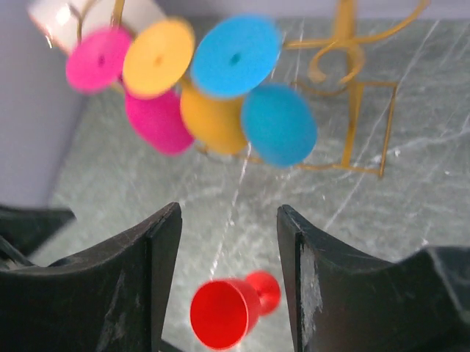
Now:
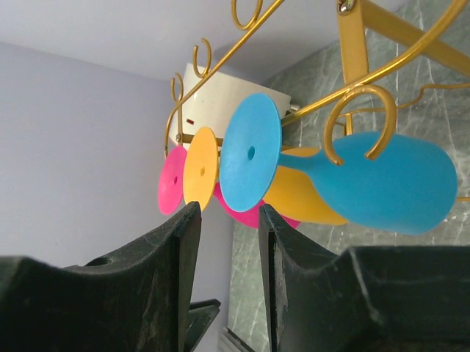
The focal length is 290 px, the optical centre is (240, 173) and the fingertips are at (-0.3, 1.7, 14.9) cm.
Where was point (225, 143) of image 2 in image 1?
[205, 43]
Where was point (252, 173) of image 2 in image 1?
[234, 75]
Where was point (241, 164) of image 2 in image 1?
[220, 65]
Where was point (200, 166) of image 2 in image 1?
[157, 54]
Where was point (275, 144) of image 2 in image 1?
[270, 58]
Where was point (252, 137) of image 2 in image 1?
[243, 46]
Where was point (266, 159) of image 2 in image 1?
[256, 66]
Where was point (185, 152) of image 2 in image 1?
[126, 37]
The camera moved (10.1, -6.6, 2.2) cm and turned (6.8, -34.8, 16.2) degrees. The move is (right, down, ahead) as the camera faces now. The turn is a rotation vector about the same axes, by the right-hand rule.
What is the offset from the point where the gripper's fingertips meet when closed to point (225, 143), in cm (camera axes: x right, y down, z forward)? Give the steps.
Same point in image 1: (205, 43)
Lens distortion: small
With the camera's turn undone = (205, 43) rotated by (-6.8, 34.8, -16.2) degrees = (354, 64)
Disparity in x = 354 − 225 = 129 px
Pixels from centre = 354 − 240 = 114 px
Depth = (focal length × move right − pixels from centre × move ahead) / disparity = (290 × 10.1 − 114 × 2.2) / 129 = (2929 − 250.8) / 129 = 2678.2 / 129 = 20.8 cm
Right of the camera = (x − centre x) × depth / focal length = (225 − 240) × 20.8 / 290 = -1.1 cm
Down from the camera = (y − centre y) × depth / focal length = (143 − 173) × 20.8 / 290 = -2.2 cm
From the fingertips = (right, down, depth) − fingertips = (-1.1, -2.2, 20.8) − (-0.3, 1.7, 14.9) = (-0.8, -3.9, 5.9) cm
Is that point where the fingertips would close? no
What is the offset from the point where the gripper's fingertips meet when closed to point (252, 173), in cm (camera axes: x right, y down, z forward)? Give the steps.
Same point in image 1: (234, 75)
Lens distortion: small
With the camera's turn undone = (234, 75) rotated by (-6.8, 34.8, -16.2) degrees = (398, 79)
Disparity in x = 398 − 252 = 146 px
Pixels from centre = 398 − 240 = 158 px
Depth = (focal length × move right − pixels from centre × move ahead) / disparity = (290 × 10.1 − 158 × 2.2) / 146 = (2929 − 347.6) / 146 = 2581.4 / 146 = 17.7 cm
Right of the camera = (x − centre x) × depth / focal length = (252 − 240) × 17.7 / 290 = 0.7 cm
Down from the camera = (y − centre y) × depth / focal length = (173 − 173) × 17.7 / 290 = 0.0 cm
From the fingertips = (right, down, depth) − fingertips = (0.7, 0.0, 17.7) − (-0.3, 1.7, 14.9) = (1.0, -1.7, 2.8) cm
Is that point where the fingertips would close? no
